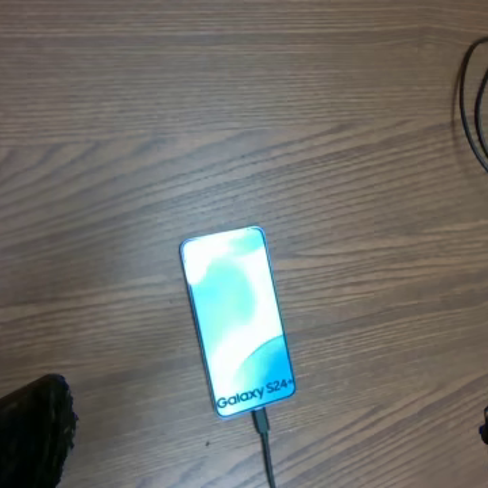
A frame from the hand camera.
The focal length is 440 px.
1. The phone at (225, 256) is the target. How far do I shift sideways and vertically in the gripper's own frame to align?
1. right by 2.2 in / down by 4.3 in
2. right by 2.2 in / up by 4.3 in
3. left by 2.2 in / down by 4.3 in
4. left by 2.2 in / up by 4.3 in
3
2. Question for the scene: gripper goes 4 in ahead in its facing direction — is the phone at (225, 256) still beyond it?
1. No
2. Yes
2
